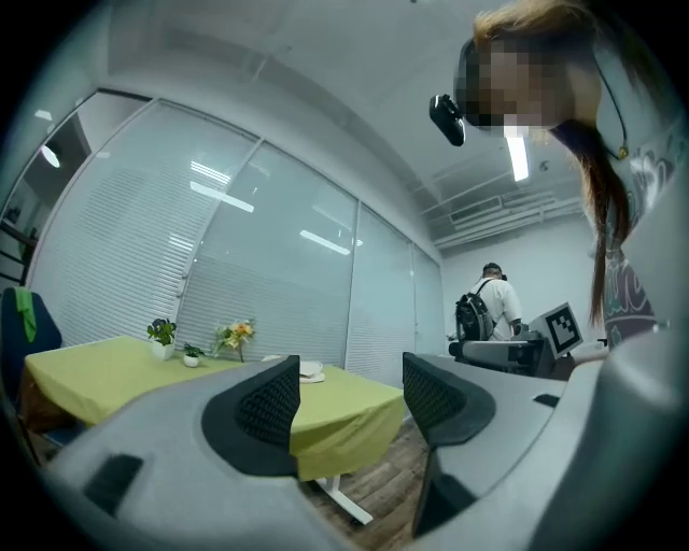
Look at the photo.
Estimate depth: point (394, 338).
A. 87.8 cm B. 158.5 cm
B
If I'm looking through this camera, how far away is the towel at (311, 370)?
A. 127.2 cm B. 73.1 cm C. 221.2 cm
B
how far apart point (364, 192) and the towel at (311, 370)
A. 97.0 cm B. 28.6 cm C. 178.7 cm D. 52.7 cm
C
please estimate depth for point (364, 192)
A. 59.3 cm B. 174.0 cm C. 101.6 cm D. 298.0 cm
B
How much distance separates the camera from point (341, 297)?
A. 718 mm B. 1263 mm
B
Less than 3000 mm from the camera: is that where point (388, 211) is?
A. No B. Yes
B
